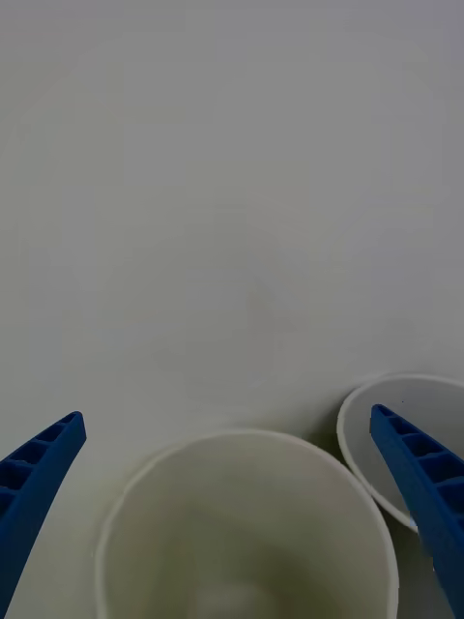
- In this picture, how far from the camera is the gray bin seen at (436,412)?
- It's about 17.5in away.
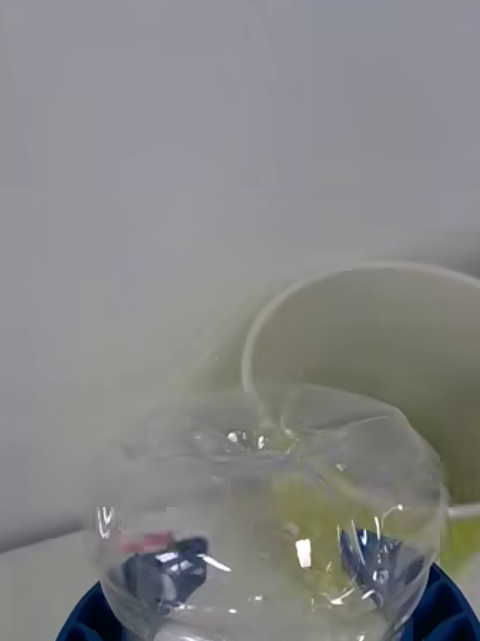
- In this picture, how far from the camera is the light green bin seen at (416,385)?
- It's about 17.6in away.
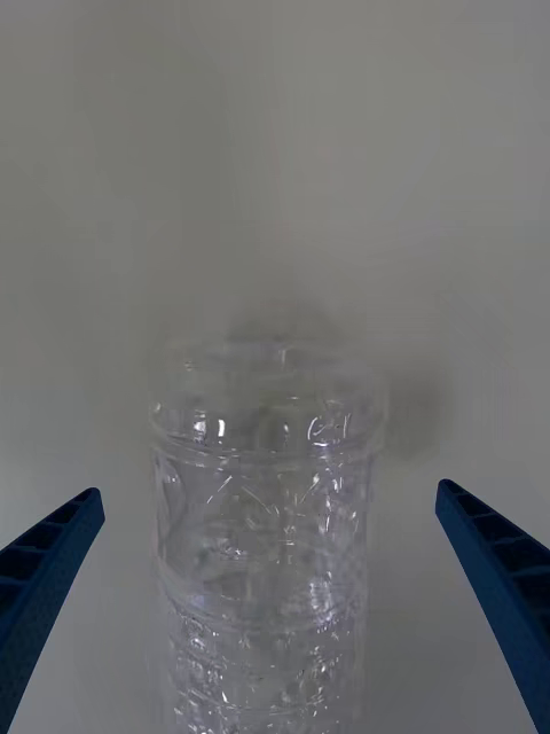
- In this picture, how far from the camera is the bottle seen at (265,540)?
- It's about 6.0in away.
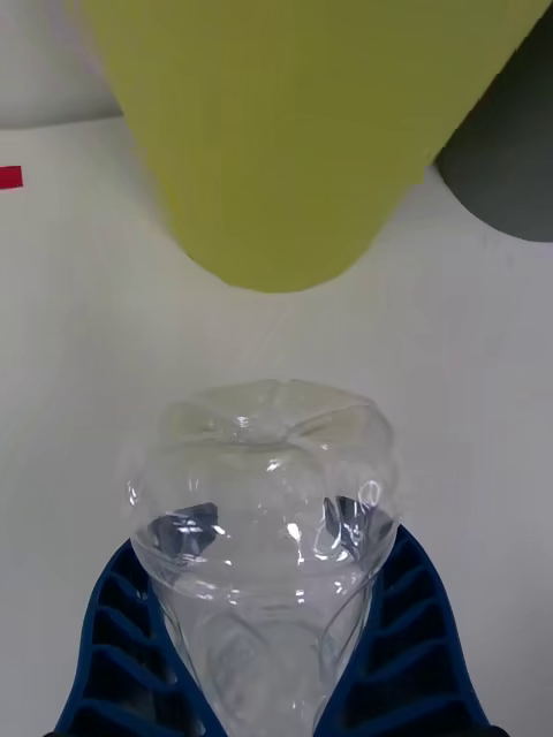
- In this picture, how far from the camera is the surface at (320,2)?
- It's about 4.3in away.
